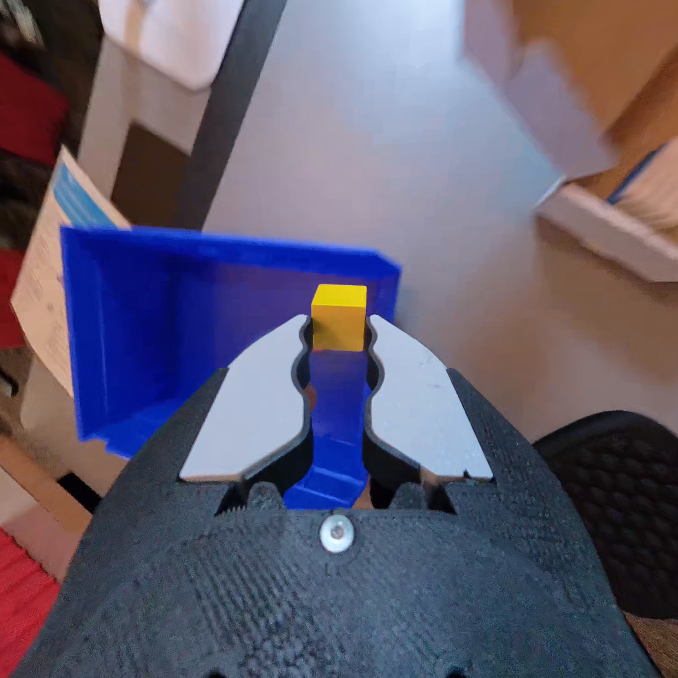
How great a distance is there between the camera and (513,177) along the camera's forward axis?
23.7 cm

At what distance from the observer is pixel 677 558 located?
0.769ft

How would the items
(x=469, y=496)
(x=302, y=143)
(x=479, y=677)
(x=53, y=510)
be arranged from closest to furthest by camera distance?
(x=479, y=677), (x=469, y=496), (x=302, y=143), (x=53, y=510)

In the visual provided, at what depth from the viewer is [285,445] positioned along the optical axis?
0.069 meters

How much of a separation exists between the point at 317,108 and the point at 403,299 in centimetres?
19.8

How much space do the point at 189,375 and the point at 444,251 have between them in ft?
1.098

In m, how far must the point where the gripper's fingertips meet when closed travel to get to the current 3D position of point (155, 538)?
0.108

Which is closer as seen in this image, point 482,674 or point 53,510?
point 482,674

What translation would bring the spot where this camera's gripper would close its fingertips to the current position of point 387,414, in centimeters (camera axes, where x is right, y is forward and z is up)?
(1.3, -6.7, -3.0)

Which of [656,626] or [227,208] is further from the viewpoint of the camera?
[656,626]

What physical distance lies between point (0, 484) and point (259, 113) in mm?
647

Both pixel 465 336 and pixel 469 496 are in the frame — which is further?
pixel 465 336

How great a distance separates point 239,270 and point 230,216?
0.059 meters

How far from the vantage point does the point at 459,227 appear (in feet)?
0.836

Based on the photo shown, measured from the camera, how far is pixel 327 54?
25.9cm

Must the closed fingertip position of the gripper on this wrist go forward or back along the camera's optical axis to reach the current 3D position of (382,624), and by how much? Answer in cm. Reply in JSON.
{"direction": "back", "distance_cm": 10.4}

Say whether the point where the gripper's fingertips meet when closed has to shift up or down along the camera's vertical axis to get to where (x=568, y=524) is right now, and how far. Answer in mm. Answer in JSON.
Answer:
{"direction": "down", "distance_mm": 45}

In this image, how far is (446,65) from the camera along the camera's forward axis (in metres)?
0.235

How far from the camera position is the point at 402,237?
0.885 feet

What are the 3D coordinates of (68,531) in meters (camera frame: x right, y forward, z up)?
(-0.389, 0.409, -0.276)

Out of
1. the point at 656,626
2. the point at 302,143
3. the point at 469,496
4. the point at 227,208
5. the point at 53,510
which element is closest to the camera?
the point at 469,496

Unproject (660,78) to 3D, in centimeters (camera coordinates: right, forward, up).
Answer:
(22.7, 20.1, 18.4)

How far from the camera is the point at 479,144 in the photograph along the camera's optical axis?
0.239 metres

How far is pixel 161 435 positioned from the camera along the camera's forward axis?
71 mm

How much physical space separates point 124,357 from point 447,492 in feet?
1.209

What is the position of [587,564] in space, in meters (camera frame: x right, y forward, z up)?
(0.044, 0.050, -0.039)

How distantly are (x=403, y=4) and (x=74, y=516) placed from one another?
2.381ft
